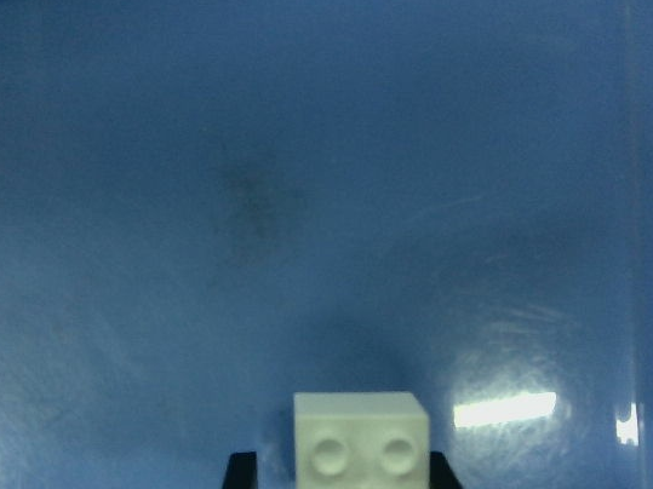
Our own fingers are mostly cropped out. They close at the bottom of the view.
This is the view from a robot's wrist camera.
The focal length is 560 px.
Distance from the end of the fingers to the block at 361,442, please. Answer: 3.1 centimeters
